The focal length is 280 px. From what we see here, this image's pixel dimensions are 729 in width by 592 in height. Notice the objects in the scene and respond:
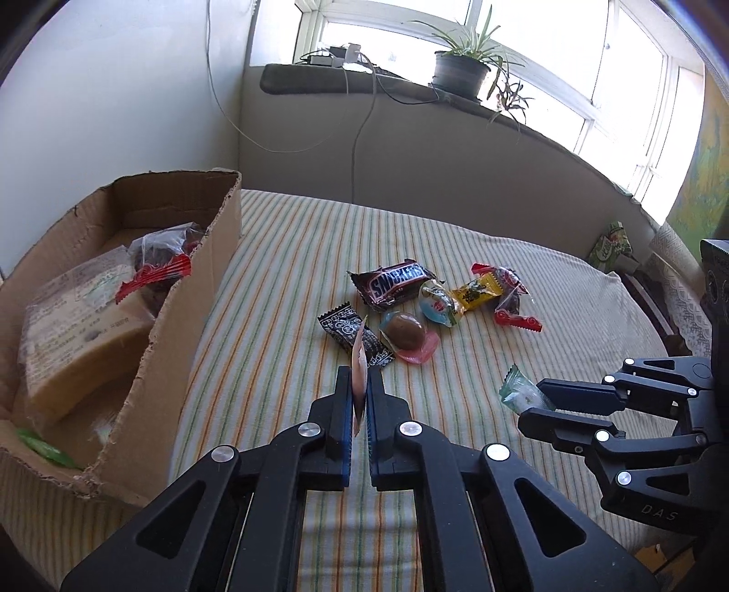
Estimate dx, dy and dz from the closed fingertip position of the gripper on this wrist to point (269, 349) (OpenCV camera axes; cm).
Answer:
(-5.5, -0.6, 3.6)

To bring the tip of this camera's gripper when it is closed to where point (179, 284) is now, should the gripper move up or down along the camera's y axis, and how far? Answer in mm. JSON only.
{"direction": "up", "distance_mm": 43}

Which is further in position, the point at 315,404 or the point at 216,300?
the point at 216,300

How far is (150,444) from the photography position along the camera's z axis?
78 millimetres

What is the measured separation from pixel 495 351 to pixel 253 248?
22.5 centimetres

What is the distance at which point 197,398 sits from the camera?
13.1 cm

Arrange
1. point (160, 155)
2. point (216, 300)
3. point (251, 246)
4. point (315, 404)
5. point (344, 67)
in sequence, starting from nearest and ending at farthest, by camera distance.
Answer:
point (315, 404) → point (216, 300) → point (251, 246) → point (160, 155) → point (344, 67)

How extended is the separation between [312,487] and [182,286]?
0.10 metres

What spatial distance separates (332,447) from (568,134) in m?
1.91

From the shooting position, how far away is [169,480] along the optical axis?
3.64 inches

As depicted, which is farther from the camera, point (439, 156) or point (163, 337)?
point (439, 156)

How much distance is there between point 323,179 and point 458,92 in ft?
1.32

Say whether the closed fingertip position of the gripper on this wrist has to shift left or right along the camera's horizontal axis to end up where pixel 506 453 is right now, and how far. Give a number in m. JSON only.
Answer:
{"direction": "right", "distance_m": 0.042}

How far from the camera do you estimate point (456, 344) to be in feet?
0.66

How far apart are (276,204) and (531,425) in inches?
12.48

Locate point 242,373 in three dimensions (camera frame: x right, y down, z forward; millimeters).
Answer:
(-68, 41, 149)

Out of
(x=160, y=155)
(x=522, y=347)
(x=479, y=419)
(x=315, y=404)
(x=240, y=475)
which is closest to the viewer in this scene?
(x=240, y=475)

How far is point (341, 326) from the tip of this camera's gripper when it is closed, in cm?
5.5

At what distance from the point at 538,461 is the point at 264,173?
73.9 centimetres

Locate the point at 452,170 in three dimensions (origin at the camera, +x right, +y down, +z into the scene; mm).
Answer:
(228, -320, 604)

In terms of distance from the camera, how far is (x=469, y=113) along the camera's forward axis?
507mm

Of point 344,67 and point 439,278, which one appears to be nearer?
point 439,278

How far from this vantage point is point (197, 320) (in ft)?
0.48

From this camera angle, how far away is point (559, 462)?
0.435 ft

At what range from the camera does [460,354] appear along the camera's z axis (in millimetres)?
194

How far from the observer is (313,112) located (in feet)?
1.71

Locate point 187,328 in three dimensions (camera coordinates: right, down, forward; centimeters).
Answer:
(-9.1, 1.4, 12.9)
